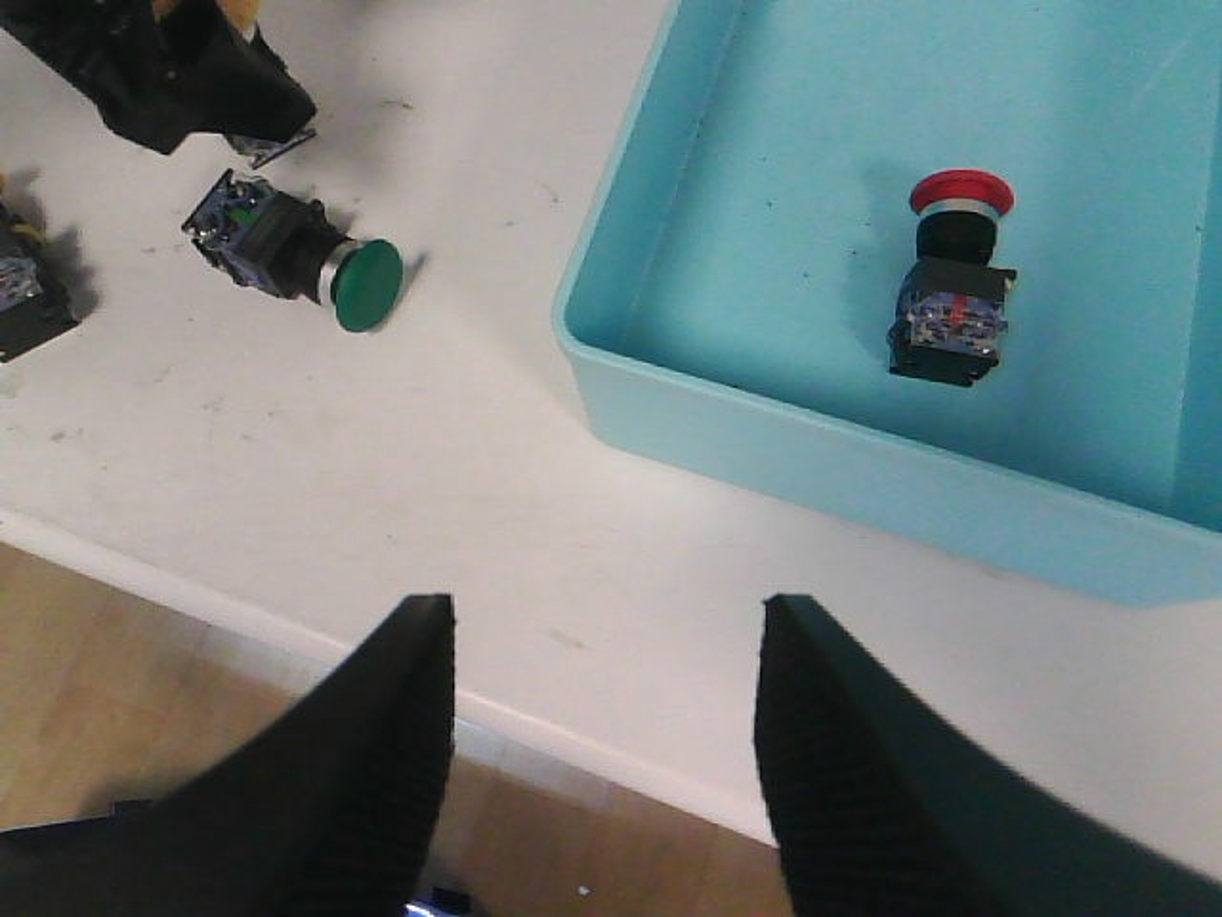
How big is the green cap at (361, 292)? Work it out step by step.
Physical size ≈ 3.6 cm
Endpoints: (341, 323), (392, 247)
Size in the image = √((392 − 341)² + (323 − 247)²) = 92 px
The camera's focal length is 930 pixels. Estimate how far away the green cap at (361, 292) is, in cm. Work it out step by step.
Distance = focal length × physical size / size in the image = 930 × 3.6 / 92 = 36.4 cm
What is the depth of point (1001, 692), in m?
0.333
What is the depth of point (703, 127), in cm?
40.7
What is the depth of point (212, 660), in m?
1.052
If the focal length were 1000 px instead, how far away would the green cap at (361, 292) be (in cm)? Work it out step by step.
Distance = focal length × physical size / size in the image = 1000 × 3.6 / 92 = 39.1 cm
